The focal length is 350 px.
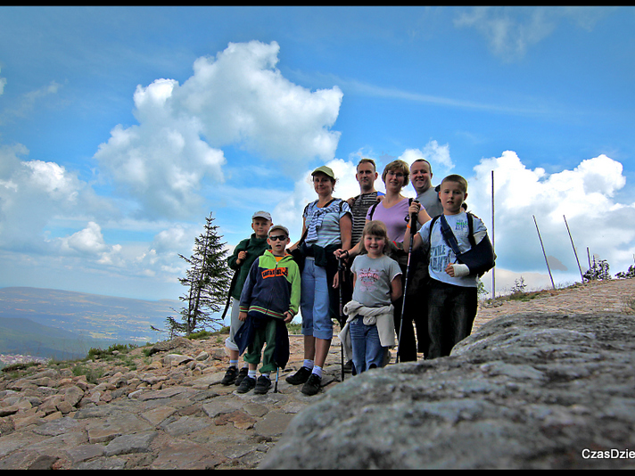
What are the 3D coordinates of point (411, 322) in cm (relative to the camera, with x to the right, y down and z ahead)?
(100, 89, 372)

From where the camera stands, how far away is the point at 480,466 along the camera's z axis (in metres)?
0.70

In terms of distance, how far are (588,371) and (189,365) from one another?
6365mm

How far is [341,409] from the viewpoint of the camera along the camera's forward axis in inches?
39.1

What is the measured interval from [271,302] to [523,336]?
9.85 ft

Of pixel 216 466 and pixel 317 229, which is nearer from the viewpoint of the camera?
pixel 216 466

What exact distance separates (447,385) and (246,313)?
3.49 m

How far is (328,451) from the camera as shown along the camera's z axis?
0.82m

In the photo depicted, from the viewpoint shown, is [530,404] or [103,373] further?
[103,373]

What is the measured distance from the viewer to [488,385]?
102 cm

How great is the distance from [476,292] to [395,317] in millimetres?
961

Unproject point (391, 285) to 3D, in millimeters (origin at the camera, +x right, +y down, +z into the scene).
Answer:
(752, 488, 3582)

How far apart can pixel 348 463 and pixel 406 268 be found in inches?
123

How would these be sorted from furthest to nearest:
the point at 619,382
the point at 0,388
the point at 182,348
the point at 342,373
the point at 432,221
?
the point at 182,348, the point at 0,388, the point at 342,373, the point at 432,221, the point at 619,382

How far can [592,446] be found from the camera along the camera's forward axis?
735 mm

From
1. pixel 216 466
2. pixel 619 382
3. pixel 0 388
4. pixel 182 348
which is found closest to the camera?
pixel 619 382

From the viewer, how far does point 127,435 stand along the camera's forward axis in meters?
3.29

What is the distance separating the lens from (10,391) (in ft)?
17.8

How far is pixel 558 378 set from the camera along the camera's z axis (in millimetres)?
1031

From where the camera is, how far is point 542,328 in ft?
5.72

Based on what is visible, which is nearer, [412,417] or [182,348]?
[412,417]

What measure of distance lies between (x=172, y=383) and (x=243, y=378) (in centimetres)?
141

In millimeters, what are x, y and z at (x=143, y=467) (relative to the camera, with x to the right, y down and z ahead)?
(-1289, 1701, 2620)
